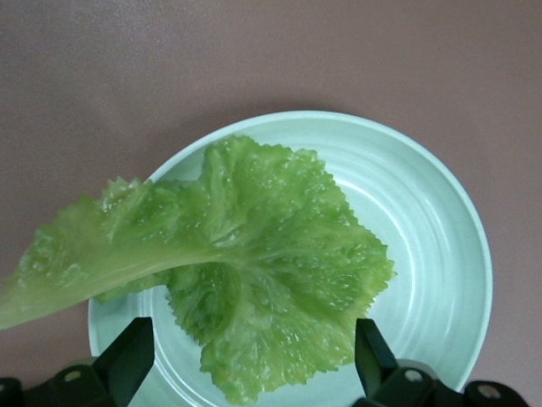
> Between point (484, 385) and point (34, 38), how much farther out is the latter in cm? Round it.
5 cm
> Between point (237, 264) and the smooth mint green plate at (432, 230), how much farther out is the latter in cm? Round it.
3 cm
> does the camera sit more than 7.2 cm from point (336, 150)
yep
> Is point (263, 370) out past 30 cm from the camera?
nope
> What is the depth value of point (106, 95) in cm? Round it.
16 cm
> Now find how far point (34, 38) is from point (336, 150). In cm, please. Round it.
14 cm
